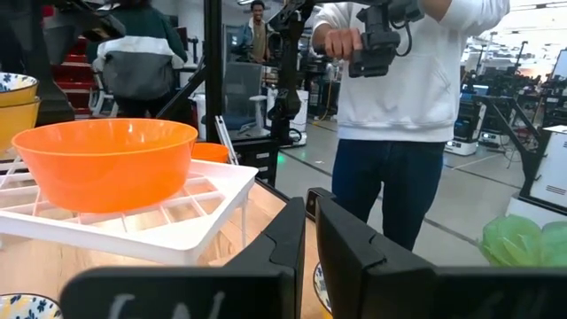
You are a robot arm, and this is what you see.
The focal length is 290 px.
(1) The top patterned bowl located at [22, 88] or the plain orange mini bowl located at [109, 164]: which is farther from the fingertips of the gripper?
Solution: top patterned bowl
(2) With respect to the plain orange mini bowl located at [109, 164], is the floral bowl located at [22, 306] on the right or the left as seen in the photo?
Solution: left
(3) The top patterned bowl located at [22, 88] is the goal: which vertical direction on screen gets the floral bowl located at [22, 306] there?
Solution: up
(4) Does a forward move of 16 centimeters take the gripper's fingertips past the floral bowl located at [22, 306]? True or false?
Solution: True
